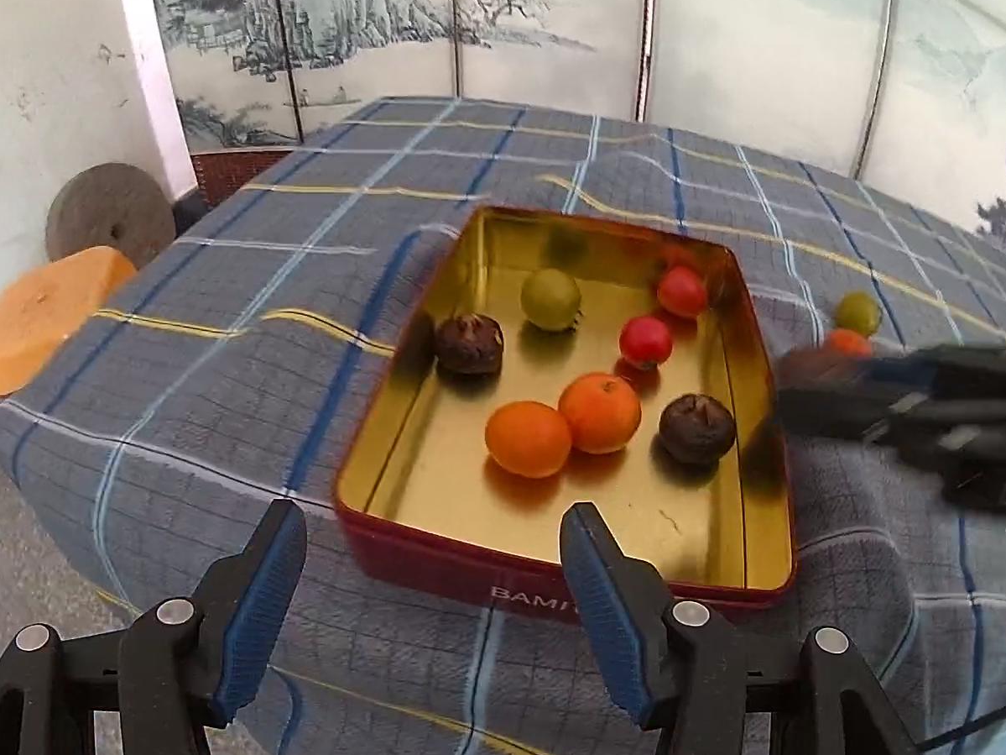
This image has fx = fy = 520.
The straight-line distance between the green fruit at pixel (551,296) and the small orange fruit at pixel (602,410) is 0.09 meters.
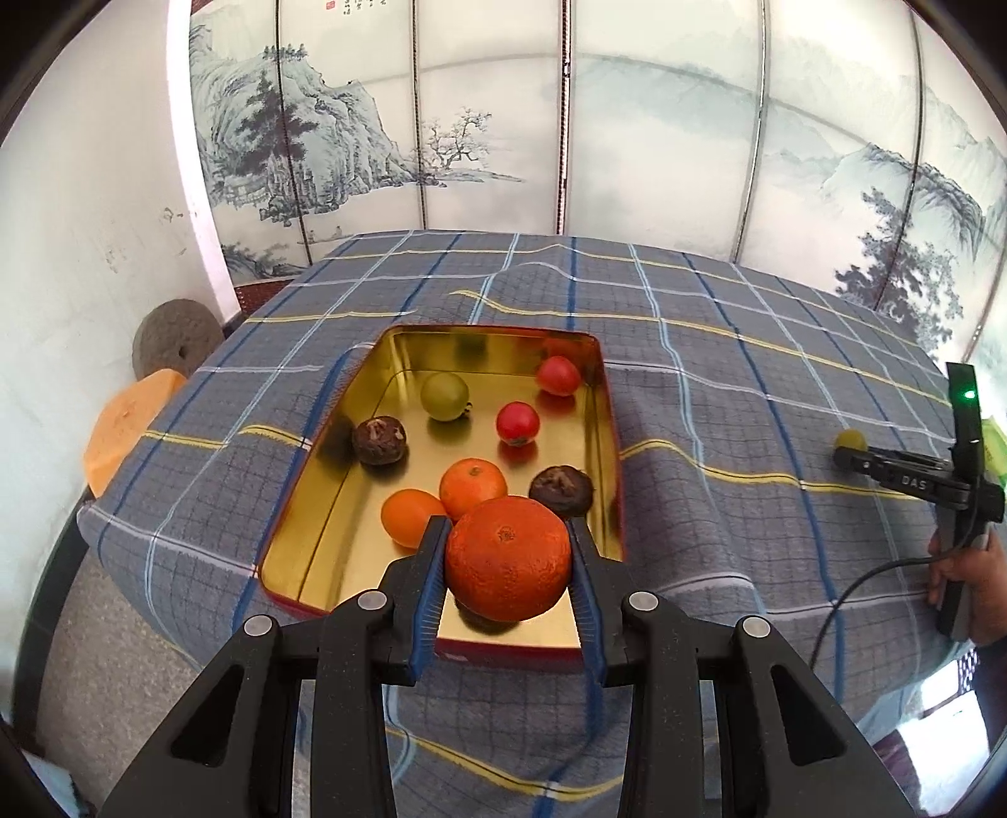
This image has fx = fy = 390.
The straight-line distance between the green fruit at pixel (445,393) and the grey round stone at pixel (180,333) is 1.54 meters.
